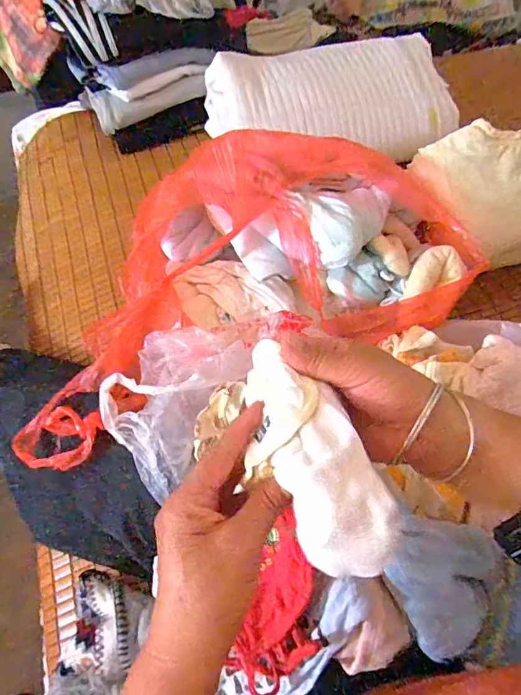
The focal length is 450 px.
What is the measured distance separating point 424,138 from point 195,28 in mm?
454

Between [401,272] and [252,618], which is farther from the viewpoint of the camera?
[401,272]

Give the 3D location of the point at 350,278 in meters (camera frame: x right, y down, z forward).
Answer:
(0.109, -0.084, 0.550)

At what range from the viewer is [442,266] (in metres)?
0.54

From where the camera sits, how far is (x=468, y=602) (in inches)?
13.27

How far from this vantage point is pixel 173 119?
2.817 feet

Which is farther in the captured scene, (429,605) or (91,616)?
(91,616)

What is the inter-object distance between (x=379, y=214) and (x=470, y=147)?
6.24 inches

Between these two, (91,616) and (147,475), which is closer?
(147,475)

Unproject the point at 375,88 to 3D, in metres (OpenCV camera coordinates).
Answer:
(0.198, -0.445, 0.776)

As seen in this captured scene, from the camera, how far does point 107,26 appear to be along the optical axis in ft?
2.42

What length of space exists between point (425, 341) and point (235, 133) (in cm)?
32.2

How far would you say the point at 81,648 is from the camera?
0.49 metres

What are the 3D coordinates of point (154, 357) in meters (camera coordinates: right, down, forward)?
(-0.110, 0.010, 0.471)

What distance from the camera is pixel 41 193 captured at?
2.873 feet

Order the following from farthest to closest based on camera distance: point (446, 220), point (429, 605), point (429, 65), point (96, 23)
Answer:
point (429, 65) → point (96, 23) → point (446, 220) → point (429, 605)

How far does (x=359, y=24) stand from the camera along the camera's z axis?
51.12 inches

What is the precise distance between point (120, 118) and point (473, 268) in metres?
0.67

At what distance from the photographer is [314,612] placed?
1.200 ft

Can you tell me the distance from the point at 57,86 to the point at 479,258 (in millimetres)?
993

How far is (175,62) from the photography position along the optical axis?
0.82 m

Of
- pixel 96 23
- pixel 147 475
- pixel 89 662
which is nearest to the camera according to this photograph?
pixel 147 475

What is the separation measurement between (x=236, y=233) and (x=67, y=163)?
53.3 cm
